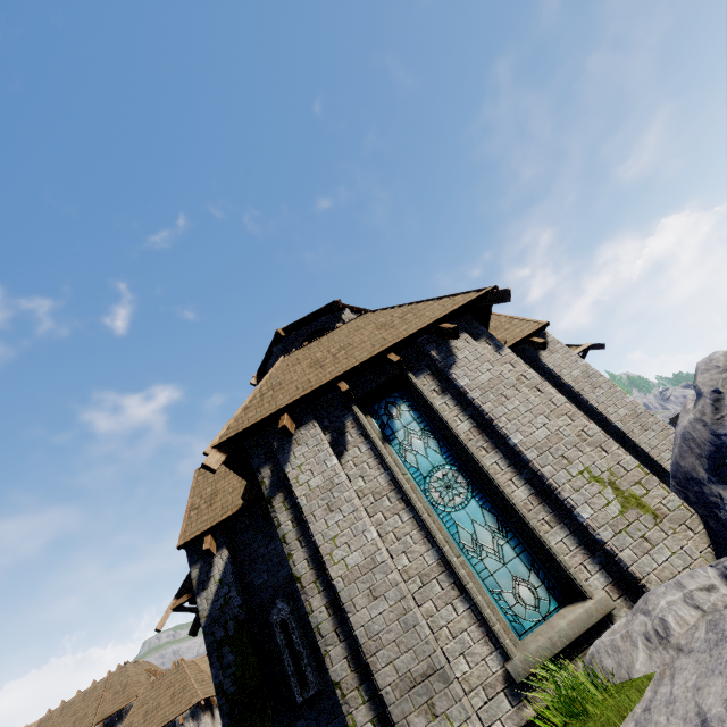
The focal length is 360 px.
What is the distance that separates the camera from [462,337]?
26.5ft

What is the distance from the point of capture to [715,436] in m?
5.62

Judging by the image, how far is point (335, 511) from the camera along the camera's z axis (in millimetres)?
6391

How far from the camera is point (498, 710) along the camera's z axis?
4762 millimetres

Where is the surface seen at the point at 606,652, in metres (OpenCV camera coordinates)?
(2.97, 3.54, 4.45)

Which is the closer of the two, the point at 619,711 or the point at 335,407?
the point at 619,711

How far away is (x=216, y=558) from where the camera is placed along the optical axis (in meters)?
9.21

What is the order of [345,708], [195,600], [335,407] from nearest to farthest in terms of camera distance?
[345,708] → [335,407] → [195,600]

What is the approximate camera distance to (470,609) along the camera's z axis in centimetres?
543

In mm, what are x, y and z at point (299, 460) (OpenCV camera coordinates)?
(-1249, 1890, 7074)

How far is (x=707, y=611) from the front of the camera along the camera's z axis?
404 centimetres

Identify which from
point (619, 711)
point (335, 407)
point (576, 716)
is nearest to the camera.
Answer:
point (619, 711)

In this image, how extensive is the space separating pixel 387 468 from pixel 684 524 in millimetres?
4653

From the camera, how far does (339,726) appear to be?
7152 millimetres

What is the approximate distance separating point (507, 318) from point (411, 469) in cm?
782

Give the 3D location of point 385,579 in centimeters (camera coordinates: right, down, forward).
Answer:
(34, 337, 566)

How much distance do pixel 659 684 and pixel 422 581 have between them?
2.92 m

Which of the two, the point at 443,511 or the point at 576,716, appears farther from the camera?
the point at 443,511

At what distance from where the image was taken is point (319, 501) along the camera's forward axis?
6.54m

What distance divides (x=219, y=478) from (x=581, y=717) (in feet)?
33.3

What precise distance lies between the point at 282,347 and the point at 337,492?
8.63 m

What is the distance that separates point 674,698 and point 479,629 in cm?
238

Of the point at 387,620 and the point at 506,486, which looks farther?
the point at 506,486
